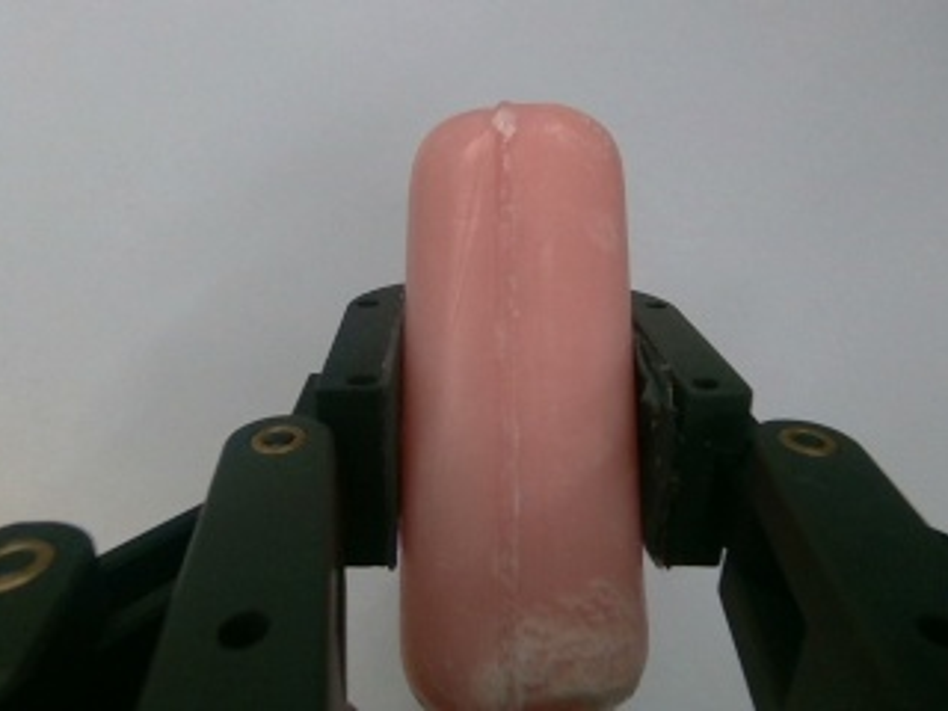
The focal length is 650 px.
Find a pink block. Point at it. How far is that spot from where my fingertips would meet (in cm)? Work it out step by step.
Where the fingertips would meet: pixel (493, 328), depth ≈ 10.8 cm
Pink block: pixel (519, 555), depth ≈ 7.3 cm
Forward = object depth - fingertip depth = 7.3 - 10.8 = -3.5 cm
Right of the fingertips ≈ 0.1 cm
Down from the fingertips ≈ 2.7 cm
Distance = √(forward² + right² + down²) = √((-3.5)² + 0.1² + 2.7²) = 4.4 cm
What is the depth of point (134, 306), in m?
0.209
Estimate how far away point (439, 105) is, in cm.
23.4
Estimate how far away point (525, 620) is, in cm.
7.1
